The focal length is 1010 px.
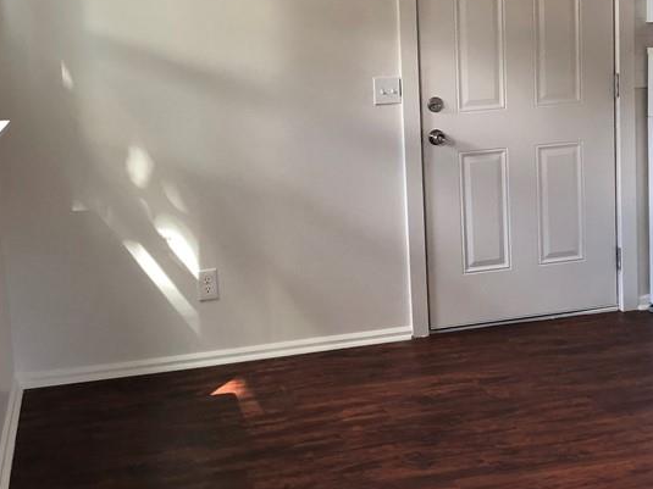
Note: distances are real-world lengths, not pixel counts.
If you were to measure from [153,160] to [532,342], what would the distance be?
1673 mm

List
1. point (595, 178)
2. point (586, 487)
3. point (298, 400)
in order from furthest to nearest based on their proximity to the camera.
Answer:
point (595, 178) → point (298, 400) → point (586, 487)

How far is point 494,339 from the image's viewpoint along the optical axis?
4.17 metres

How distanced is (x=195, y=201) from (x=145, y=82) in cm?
49

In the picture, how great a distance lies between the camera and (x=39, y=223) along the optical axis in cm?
382

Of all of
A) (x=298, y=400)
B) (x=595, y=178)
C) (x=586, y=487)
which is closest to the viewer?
(x=586, y=487)

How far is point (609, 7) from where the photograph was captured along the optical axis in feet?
13.7

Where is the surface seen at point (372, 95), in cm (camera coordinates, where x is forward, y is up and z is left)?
(402, 59, -19)

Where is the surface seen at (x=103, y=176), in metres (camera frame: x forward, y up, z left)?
(3.84, 0.26, 0.84)

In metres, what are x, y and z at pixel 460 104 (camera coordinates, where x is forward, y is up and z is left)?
(4.13, 0.58, -0.55)

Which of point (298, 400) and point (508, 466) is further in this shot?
point (298, 400)

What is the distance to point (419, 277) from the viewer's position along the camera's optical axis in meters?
4.19

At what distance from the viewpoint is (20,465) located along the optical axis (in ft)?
10.5

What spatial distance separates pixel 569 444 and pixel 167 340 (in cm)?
163

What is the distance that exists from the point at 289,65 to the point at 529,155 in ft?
3.60

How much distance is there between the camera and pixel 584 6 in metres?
4.16

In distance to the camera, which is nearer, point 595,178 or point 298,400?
point 298,400

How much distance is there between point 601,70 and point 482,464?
1956 mm

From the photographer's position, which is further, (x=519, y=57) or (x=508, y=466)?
(x=519, y=57)

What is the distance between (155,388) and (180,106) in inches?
41.6

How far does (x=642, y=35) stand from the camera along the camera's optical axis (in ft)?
13.9

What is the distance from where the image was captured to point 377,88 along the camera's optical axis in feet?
13.2

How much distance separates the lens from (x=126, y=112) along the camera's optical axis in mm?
3815
